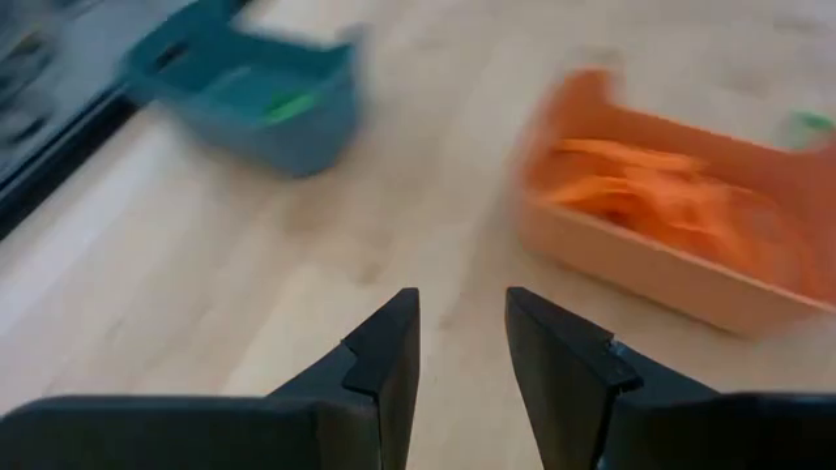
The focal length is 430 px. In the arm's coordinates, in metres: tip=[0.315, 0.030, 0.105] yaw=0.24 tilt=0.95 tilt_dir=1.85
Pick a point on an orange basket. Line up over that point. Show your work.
Orange basket: pixel (750, 307)
Where the gripper would land: (456, 409)
Gap right in the image: about 0.120 m
Gap up in the image: about 0.028 m
Image right, in the arm's axes = (cos(yaw), sin(yaw)) = (cos(0.24), sin(0.24)) = (0.971, 0.238)
Image up, in the arm's axes = (-sin(yaw), cos(yaw)) = (-0.238, 0.971)
Move = gap right * image right + gap up * image up = 0.120 * (0.971, 0.238) + 0.028 * (-0.238, 0.971) = (0.110, 0.056) m
Goal = tip + move = (0.315, 0.030) + (0.110, 0.056) = (0.425, 0.086) m
Distance to move = sqrt(0.110^2 + 0.056^2) = 0.123 m
Lined up already (within 0.02 m)? 0.123 >= 0.02, so no
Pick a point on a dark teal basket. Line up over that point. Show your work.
Dark teal basket: pixel (259, 92)
Where the gripper would land: (456, 409)
Gap right in the image: about -0.145 m
Gap up in the image: about 0.236 m
Image right, in the arm's axes = (cos(yaw), sin(yaw)) = (cos(0.24), sin(0.24)) = (0.971, 0.238)
Image up, in the arm's axes = (-sin(yaw), cos(yaw)) = (-0.238, 0.971)
Move = gap right * image right + gap up * image up = -0.145 * (0.971, 0.238) + 0.236 * (-0.238, 0.971) = (-0.197, 0.195) m
Goal = tip + move = (0.315, 0.030) + (-0.197, 0.195) = (0.118, 0.225) m
Distance to move = sqrt((-0.197)^2 + 0.195^2) = 0.277 m
Lined up already (within 0.02 m)? 0.277 >= 0.02, so no
